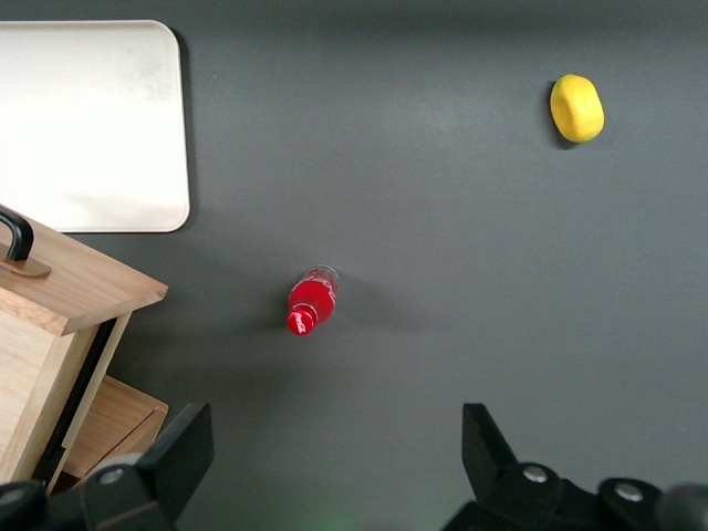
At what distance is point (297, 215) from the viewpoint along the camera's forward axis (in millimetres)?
586

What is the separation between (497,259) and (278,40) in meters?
0.413

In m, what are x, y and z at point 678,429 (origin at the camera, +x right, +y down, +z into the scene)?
(0.477, 0.245, 0.630)

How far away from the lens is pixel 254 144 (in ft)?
1.877

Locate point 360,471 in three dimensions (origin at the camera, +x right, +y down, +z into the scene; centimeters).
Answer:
(0.2, 31.4, 64.6)

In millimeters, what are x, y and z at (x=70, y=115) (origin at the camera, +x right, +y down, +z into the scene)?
(-389, -203, 569)

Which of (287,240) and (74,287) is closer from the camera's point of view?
(74,287)

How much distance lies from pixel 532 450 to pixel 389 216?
414mm

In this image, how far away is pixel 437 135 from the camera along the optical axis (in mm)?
565

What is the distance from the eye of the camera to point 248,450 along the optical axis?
644mm

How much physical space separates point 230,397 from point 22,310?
382mm

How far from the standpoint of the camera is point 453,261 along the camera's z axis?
59.2cm

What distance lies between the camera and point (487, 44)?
54.6 centimetres

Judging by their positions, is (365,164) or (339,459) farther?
(339,459)

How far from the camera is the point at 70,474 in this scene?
0.459 metres

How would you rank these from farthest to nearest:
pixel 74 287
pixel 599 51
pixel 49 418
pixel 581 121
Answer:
pixel 599 51, pixel 581 121, pixel 49 418, pixel 74 287

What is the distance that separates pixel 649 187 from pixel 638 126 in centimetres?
8.3

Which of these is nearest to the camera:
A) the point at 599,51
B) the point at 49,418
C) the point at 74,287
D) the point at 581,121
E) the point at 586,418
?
the point at 74,287

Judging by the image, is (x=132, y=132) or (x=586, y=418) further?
(x=586, y=418)

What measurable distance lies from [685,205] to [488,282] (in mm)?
286

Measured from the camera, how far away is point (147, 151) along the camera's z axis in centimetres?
57.6

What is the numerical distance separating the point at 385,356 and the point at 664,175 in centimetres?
45.4

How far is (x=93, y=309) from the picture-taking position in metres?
0.321
